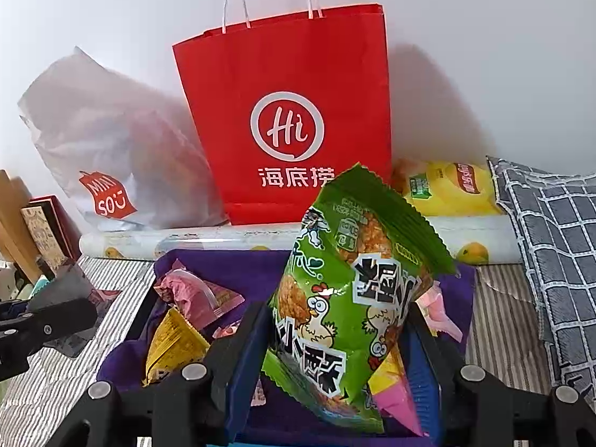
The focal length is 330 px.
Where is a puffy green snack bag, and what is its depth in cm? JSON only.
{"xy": [367, 255], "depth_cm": 9.4}
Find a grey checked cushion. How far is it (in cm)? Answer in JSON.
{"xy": [568, 221], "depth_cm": 33.5}
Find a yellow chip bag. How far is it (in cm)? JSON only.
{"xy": [177, 344], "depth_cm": 27.3}
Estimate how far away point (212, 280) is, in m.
0.380
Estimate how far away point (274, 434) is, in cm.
21.4
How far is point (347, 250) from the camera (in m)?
0.093
